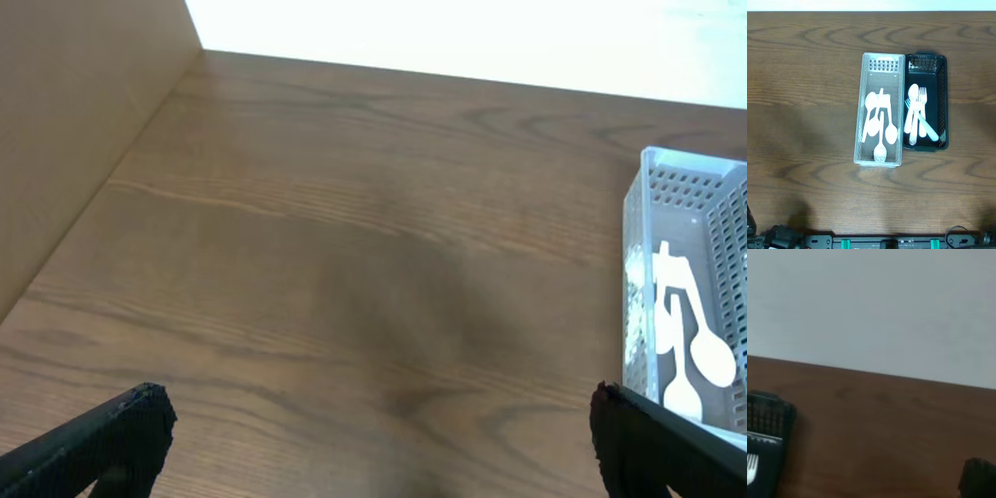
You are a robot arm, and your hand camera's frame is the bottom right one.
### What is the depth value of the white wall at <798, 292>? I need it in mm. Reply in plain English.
It's 705 millimetres away.

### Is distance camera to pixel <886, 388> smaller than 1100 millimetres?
Yes.

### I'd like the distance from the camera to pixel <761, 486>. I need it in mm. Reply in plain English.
The depth is 548 millimetres.

